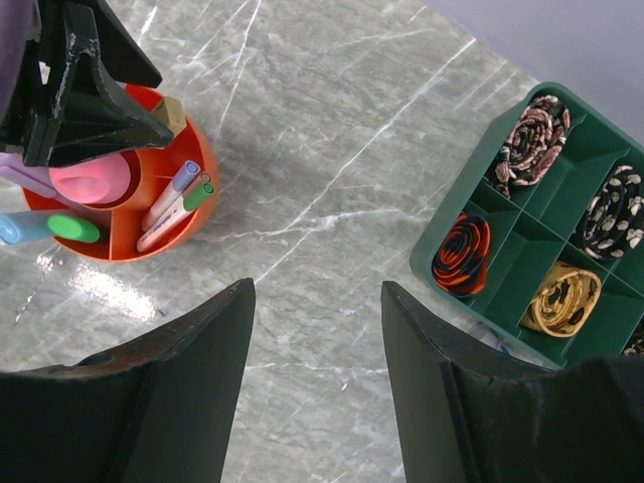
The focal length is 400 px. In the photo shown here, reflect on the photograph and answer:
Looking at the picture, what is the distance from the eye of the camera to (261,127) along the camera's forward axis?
43.0 centimetres

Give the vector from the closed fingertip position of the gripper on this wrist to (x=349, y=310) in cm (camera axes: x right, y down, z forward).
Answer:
(2.8, 6.1, 29.6)

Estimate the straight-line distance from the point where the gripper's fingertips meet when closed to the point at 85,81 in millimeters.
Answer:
145

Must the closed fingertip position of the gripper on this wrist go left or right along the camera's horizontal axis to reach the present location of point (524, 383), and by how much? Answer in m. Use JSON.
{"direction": "right", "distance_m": 0.026}

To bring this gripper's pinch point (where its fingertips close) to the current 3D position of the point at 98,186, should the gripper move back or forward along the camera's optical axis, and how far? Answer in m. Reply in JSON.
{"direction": "forward", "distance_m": 0.117}

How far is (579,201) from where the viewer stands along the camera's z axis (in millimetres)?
417

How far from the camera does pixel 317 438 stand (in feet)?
1.45

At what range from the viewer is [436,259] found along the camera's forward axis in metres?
0.41

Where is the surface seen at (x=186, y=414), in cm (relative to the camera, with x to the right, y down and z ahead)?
(-3.0, 3.6, 8.2)

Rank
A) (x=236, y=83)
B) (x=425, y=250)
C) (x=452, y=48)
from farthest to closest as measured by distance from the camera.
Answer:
1. (x=452, y=48)
2. (x=236, y=83)
3. (x=425, y=250)

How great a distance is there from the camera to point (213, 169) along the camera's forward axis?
1.206 ft

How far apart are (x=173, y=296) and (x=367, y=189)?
0.24 meters

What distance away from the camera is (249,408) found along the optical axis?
43.3 centimetres

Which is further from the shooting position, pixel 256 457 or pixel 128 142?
pixel 256 457

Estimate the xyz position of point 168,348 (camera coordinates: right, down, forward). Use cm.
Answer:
(-3.3, 2.3, 8.2)

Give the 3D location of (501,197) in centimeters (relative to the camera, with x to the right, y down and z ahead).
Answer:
(17.3, -4.2, 39.6)

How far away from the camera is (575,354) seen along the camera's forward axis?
436mm

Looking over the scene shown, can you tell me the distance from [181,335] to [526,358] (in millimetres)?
480

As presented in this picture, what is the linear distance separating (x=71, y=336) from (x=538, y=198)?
1.785 feet

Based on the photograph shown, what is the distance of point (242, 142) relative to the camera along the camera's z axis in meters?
0.43

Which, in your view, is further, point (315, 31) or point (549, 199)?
point (549, 199)

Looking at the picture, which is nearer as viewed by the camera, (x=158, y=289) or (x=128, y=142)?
(x=128, y=142)

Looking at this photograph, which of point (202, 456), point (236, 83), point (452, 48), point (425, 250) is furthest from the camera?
point (452, 48)

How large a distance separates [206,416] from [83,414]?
0.156 feet

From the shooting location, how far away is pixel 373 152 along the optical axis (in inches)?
17.54

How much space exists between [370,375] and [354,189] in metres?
0.21

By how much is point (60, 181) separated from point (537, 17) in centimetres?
44.9
